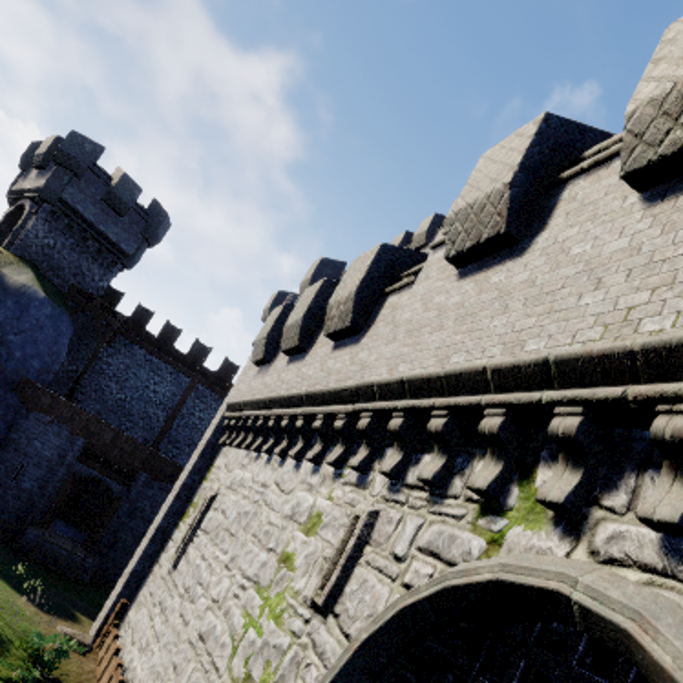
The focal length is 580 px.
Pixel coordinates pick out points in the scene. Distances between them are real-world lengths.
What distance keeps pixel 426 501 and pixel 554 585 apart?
8.37ft

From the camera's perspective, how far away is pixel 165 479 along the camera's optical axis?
24975 millimetres

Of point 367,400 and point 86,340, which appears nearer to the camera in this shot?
point 367,400

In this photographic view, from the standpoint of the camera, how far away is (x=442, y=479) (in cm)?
688

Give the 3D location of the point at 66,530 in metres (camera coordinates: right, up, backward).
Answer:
(-12.49, -8.59, -24.63)

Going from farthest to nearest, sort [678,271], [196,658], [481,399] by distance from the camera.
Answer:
[196,658] > [481,399] > [678,271]

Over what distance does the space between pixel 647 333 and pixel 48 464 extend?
78.9 ft

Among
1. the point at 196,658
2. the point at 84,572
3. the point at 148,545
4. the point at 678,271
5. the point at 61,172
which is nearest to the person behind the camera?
the point at 678,271

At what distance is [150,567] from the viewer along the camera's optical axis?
16950mm

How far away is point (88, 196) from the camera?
2860 centimetres

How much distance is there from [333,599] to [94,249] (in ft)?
88.9

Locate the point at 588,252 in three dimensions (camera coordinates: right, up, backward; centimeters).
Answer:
(245, 87, -635)

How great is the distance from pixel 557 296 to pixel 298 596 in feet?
17.4

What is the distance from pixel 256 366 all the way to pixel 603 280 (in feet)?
42.7

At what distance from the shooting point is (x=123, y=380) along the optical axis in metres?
31.3

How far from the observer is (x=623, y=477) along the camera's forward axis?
16.2 ft

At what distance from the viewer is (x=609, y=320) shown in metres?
5.44

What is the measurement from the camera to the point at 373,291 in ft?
37.4

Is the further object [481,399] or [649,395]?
[481,399]

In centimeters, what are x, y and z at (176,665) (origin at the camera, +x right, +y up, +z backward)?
(-322, -630, -1061)

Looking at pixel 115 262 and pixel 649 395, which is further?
pixel 115 262

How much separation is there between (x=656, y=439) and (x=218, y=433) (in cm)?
1540

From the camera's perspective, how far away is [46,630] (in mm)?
14947
